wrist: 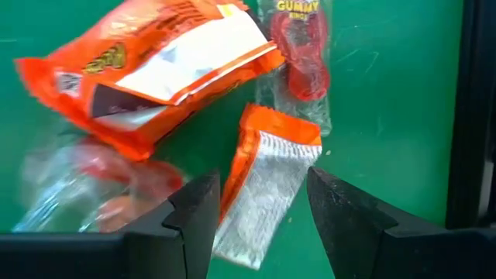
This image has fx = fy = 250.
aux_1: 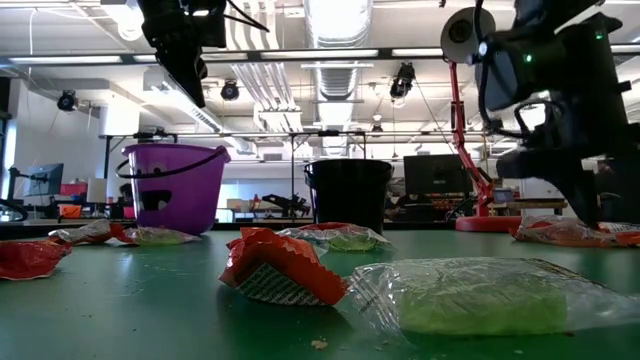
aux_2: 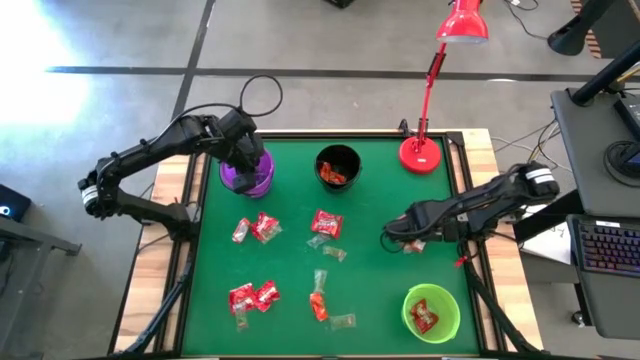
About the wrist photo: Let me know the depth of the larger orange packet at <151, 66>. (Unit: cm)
9.1 cm.
